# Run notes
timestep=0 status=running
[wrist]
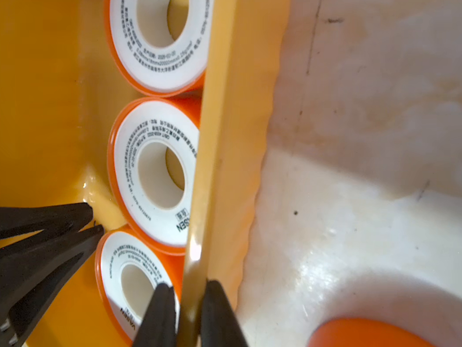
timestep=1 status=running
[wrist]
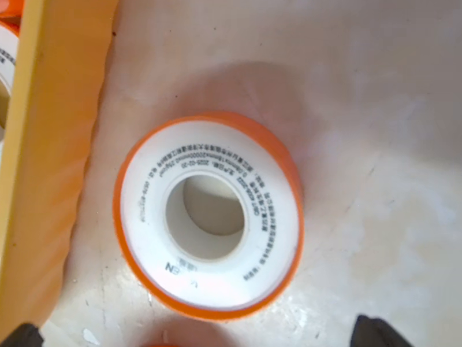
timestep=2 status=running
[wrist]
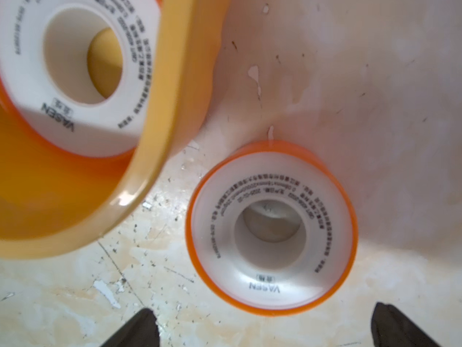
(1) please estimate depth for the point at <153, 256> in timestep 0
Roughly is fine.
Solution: 157 millimeters.
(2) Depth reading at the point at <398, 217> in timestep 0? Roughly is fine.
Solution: 119 millimeters.
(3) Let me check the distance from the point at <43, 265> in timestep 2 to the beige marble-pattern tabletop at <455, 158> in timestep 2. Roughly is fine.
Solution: 233 millimeters.
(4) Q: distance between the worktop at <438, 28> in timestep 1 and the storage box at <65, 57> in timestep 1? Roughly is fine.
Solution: 127 millimeters.
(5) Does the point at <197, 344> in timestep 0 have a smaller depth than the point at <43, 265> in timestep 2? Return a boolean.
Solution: True
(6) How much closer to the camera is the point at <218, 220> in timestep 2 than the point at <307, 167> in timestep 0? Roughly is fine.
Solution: 24 millimeters.
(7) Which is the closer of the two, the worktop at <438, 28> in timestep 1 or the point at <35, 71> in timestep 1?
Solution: The point at <35, 71> in timestep 1.
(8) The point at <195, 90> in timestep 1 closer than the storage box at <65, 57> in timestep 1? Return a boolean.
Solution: False
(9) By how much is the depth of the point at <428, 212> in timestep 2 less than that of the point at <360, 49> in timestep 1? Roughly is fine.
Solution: 37 millimeters.
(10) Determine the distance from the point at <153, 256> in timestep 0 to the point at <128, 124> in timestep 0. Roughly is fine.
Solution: 66 millimeters.
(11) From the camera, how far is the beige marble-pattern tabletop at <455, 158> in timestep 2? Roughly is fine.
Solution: 98 millimeters.
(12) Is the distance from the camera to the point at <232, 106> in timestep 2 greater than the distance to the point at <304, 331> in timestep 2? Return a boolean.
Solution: False
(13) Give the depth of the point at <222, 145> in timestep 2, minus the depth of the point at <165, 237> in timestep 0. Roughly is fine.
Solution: -26 millimeters.
